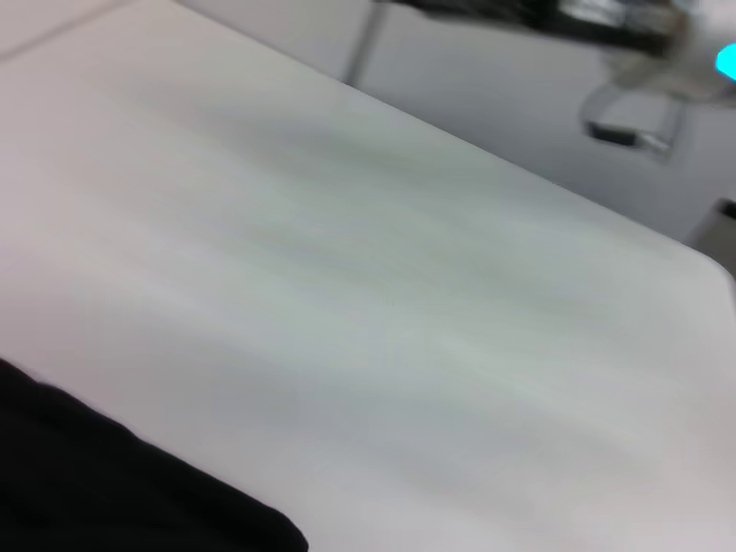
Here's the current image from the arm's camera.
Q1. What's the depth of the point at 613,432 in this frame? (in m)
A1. Around 0.424 meters.

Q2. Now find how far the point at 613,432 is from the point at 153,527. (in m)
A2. Around 0.274 meters.

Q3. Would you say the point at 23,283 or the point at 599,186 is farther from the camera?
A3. The point at 599,186.

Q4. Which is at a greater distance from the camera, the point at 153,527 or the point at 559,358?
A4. The point at 559,358.

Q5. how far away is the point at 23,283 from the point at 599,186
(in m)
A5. Around 0.477 meters.

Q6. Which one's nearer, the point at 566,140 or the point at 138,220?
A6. The point at 138,220.

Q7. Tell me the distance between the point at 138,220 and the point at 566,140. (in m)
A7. Around 0.374 meters.

